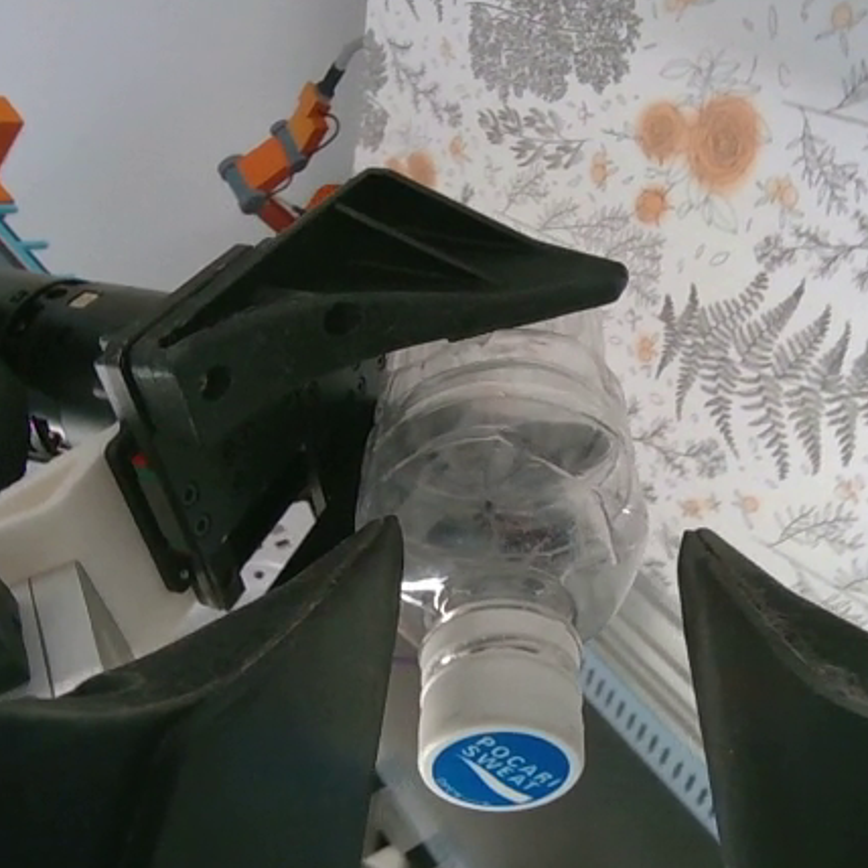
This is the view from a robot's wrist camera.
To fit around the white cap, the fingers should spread 2.8 centimetres.
